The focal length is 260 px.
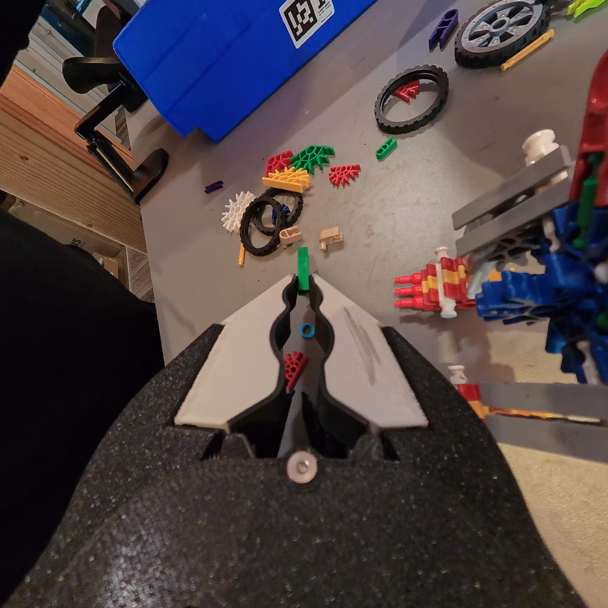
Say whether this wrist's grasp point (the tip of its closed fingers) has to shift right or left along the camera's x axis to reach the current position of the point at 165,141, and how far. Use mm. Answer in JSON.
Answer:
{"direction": "left", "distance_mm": 192}

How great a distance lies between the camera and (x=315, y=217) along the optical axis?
18.6 cm

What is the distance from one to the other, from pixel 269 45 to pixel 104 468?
0.309 m

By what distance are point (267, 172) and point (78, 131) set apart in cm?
33.9

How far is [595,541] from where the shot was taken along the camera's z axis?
8.6cm

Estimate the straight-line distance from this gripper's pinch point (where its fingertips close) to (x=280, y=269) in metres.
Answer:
0.042

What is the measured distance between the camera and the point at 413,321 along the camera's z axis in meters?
0.134

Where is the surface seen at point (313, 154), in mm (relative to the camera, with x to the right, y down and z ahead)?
(7, -116, 198)

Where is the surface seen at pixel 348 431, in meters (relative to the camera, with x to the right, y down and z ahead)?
(0.012, 0.035, 0.071)

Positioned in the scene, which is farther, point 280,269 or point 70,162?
point 70,162

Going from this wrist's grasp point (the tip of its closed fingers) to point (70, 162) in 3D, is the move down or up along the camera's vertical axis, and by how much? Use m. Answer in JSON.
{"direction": "up", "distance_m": 0.275}

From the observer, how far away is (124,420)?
65 millimetres

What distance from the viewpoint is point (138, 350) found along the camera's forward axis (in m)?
0.240

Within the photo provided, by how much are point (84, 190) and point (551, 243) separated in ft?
2.575

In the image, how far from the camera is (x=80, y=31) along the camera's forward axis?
125.95 inches

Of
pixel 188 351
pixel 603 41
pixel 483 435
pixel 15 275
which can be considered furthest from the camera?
pixel 15 275

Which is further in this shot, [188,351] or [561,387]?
[188,351]

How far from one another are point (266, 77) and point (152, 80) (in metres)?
0.100

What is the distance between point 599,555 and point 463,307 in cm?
9.3

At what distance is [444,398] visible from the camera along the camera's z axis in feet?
0.230

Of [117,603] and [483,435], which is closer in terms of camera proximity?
[117,603]

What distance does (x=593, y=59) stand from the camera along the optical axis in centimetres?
12.8

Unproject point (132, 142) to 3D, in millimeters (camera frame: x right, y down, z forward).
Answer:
(-277, -262, 412)

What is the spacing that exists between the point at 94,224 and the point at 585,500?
2.840ft

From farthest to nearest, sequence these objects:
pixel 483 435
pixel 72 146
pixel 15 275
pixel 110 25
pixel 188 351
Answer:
1. pixel 72 146
2. pixel 110 25
3. pixel 15 275
4. pixel 188 351
5. pixel 483 435

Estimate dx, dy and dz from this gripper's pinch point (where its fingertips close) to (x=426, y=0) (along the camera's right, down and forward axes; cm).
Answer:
(9.2, -21.6, 4.1)

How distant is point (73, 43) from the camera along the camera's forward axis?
3262mm
